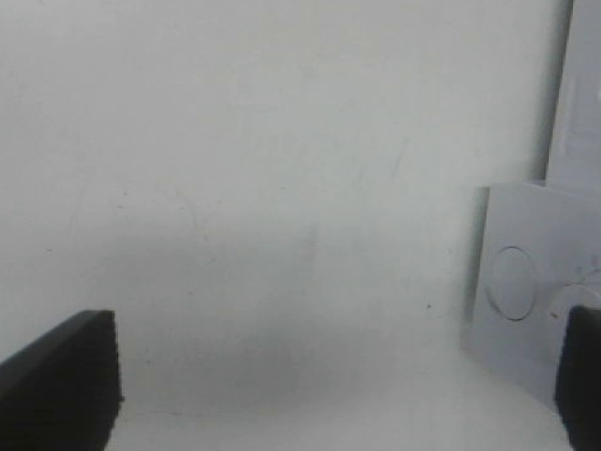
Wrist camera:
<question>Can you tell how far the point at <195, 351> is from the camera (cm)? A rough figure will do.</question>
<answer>32 cm from the camera.</answer>
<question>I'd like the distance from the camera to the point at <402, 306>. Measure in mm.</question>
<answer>Close to 348 mm.</answer>
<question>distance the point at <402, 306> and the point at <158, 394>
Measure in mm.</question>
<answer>Looks like 133 mm.</answer>
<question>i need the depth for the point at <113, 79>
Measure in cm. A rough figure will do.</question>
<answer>28 cm or so.</answer>
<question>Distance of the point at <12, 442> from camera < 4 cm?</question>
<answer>No.</answer>
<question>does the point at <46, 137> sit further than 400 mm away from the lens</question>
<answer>No.</answer>
